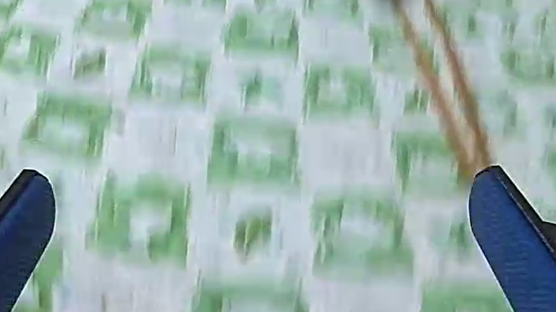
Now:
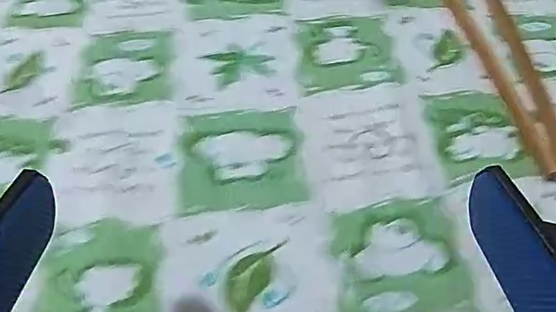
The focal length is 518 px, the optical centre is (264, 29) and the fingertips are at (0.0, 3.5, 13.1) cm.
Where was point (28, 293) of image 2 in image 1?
[87, 214]
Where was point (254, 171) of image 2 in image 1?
[263, 162]
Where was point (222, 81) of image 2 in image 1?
[245, 98]
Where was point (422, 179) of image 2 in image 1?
[385, 187]
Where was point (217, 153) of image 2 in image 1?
[237, 145]
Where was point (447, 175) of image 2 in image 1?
[404, 187]
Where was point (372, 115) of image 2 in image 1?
[354, 138]
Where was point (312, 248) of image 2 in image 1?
[300, 221]
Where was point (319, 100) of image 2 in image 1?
[316, 122]
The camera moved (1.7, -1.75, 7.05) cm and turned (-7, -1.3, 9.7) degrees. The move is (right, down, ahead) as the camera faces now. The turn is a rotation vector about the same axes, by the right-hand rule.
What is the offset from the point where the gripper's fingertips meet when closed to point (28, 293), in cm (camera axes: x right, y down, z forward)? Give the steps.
Match in image 1: (87, 214)
Lens distortion: too large to triangulate
Estimated depth ≈ 13.7 cm
Right of the camera ≈ -7.5 cm
Down from the camera ≈ 8.4 cm
Offset = (right, down, depth) - fingertips = (-7.5, 8.4, 13.7) - (0.0, 3.5, 13.1) = (-7.5, 4.9, 0.6) cm
If I closed now, would that point be between the fingertips? no
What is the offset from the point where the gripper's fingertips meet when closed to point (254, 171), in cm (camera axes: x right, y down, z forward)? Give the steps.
Match in image 1: (263, 162)
Lens distortion: small
Corrected for the turn = (263, 162) rotated by (7, 1.3, -9.7) degrees = (291, 94)
Disparity in y = 94 - 171 = -77 px
Pixels from centre = 94 - 29 = 65 px
Depth = (focal length × move down - pixels from centre × move ahead) / disparity = (518 × (-1.75) - 65 × 7.05) / (-77) = (-906.5 - 458.25) / (-77) = -1364.75 / (-77) = 17.7 cm
Right of the camera ≈ -0.4 cm
Down from the camera ≈ 5.0 cm
Offset = (right, down, depth) - fingertips = (-0.4, 5.0, 17.7) - (0.0, 3.5, 13.1) = (-0.4, 1.5, 4.6) cm
If I closed now, would that point be between the fingertips? no
